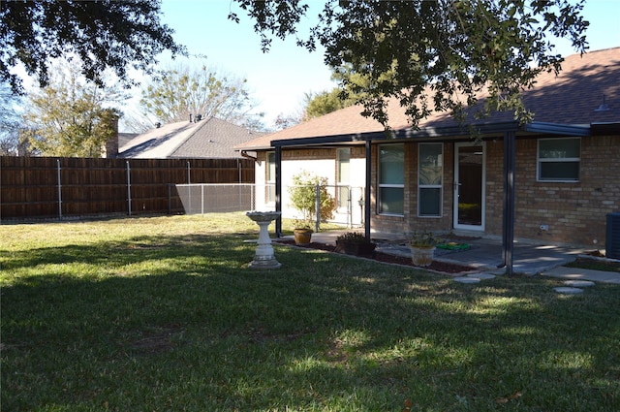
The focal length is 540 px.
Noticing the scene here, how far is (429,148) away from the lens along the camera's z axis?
43.1 ft

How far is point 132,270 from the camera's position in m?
8.48

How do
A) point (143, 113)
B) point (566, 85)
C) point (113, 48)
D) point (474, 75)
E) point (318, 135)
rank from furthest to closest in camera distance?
point (143, 113)
point (318, 135)
point (566, 85)
point (113, 48)
point (474, 75)

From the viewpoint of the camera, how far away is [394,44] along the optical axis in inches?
305

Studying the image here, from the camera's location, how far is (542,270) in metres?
8.70

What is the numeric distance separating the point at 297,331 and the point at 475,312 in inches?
82.1

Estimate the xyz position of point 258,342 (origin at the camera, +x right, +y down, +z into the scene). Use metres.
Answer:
(-0.49, 1.28, 5.07)

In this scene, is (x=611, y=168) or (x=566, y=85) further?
(x=566, y=85)

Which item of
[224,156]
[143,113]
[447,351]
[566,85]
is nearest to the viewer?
[447,351]

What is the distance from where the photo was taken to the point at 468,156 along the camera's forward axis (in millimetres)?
12758

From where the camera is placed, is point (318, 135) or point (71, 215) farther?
point (71, 215)

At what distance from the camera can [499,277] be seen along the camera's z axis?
8.30 metres

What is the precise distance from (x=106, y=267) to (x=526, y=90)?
10.5m

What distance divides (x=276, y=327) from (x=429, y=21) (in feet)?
15.2

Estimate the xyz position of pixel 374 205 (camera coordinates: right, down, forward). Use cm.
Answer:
(173, -3, 1455)

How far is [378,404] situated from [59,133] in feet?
102

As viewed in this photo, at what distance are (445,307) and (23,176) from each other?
15965mm

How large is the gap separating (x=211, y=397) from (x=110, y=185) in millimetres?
17495

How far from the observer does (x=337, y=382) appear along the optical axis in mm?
4090

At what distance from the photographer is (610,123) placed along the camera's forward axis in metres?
9.78

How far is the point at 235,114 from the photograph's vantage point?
157 feet

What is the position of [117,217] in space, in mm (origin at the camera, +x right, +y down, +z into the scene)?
(-6759, 409, 18984)
